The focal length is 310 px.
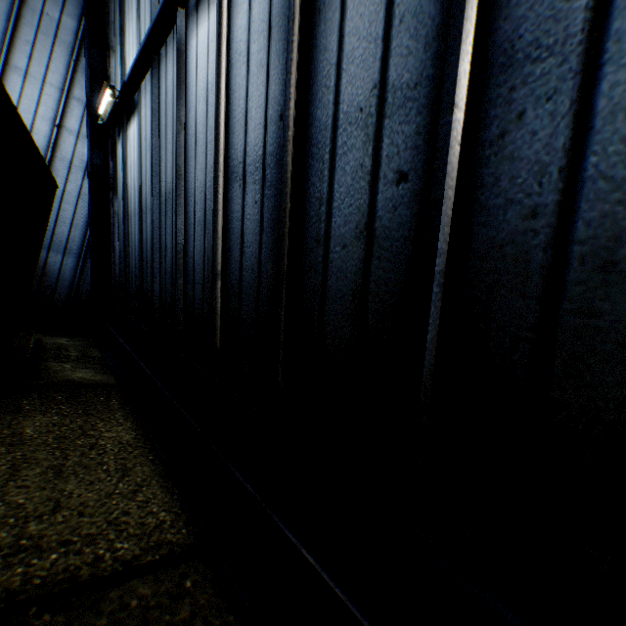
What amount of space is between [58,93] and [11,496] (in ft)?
35.4

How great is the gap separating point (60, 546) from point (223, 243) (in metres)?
3.13

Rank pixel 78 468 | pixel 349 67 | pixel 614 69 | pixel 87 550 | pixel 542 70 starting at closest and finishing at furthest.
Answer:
pixel 614 69 → pixel 542 70 → pixel 349 67 → pixel 87 550 → pixel 78 468

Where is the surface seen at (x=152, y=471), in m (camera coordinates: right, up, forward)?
(-1.85, -1.83, 3.60)

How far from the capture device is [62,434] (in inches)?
154

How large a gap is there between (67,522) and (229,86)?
4.58 m

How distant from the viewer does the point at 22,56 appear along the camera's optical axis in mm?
8227

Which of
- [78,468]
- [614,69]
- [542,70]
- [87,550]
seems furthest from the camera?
[78,468]

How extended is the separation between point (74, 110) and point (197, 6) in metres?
7.43

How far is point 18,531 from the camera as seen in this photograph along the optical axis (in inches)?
96.0

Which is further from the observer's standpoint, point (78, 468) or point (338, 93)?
point (78, 468)

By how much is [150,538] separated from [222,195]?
11.6ft

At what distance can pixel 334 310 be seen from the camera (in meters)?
2.40

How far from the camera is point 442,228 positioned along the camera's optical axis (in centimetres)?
164

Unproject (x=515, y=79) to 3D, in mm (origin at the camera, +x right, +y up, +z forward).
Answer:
(926, 1065, 1429)

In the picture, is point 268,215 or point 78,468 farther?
point 78,468

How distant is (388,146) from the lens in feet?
6.44

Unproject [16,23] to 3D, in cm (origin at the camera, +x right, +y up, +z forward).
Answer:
(-765, 745, 807)

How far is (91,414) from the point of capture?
15.2 ft

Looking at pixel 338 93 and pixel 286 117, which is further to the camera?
pixel 286 117

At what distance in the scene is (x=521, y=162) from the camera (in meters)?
1.42

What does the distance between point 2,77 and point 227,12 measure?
8788 millimetres

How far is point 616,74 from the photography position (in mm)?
1180
